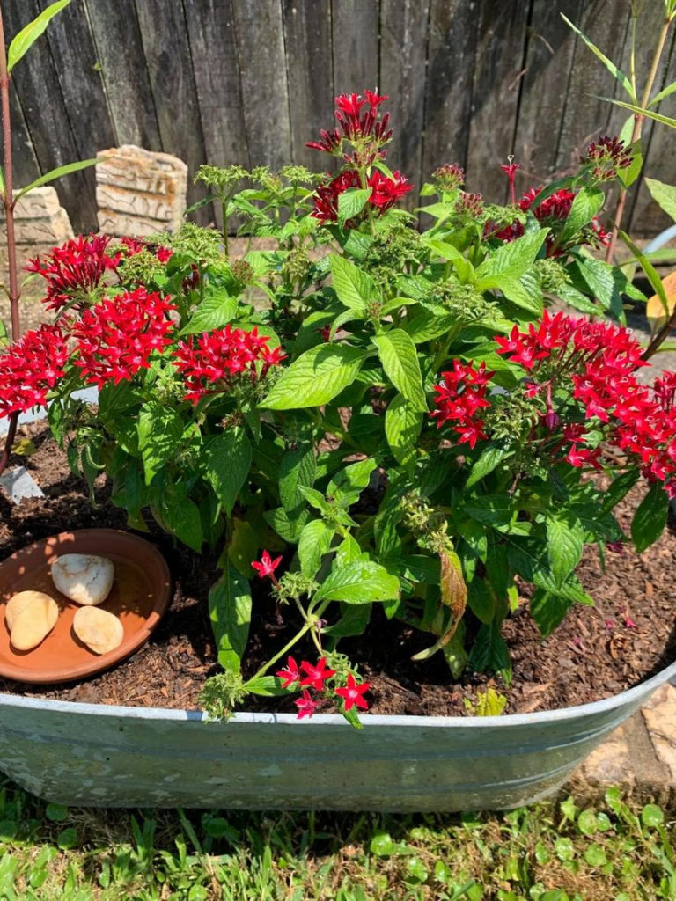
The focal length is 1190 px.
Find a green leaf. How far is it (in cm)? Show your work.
Location: (230, 616)
Opposite edges: (228, 560), (231, 671)
Size in the image = √((231 − 228)² + (671 − 560)²) = 111 px
Actual size ≈ 10.1 cm
Depth = focal length × actual size ÷ size in the image = 1190 × 10.1 ÷ 111 = 108.3 cm
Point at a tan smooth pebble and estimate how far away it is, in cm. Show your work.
Location: (83, 577)
Opposite edges: (51, 569), (112, 584)
Size in the image = √((112 − 51)² + (584 − 569)²) = 63 px
Actual size ≈ 6.1 cm
Depth = focal length × actual size ÷ size in the image = 1190 × 6.1 ÷ 63 = 115.2 cm
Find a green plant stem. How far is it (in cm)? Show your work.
Location: (290, 643)
Opposite edges: (246, 686), (330, 602)
Size in the image = √((330 − 246)² + (686 − 602)²) = 119 px
Actual size ≈ 9.7 cm
Depth = focal length × actual size ÷ size in the image = 1190 × 9.7 ÷ 119 = 97.0 cm
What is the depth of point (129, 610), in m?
1.201
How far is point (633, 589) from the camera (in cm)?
125.5
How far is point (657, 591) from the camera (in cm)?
125.4
